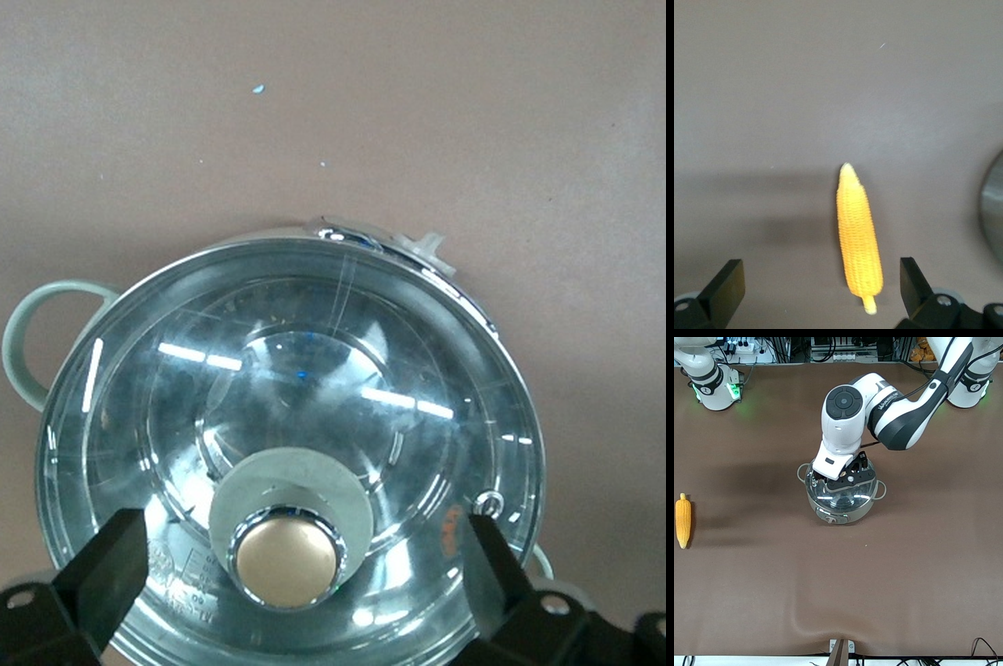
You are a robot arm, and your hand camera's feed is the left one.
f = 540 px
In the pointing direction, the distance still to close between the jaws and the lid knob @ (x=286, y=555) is 0.032 metres.
